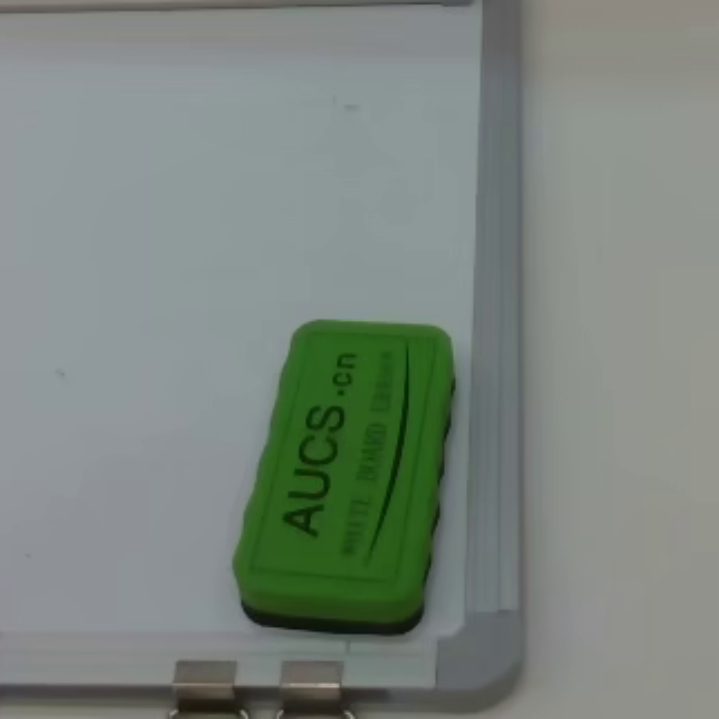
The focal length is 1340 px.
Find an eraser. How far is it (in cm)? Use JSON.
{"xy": [349, 467], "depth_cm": 42.4}
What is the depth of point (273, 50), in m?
0.620
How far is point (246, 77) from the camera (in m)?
0.608
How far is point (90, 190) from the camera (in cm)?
56.4
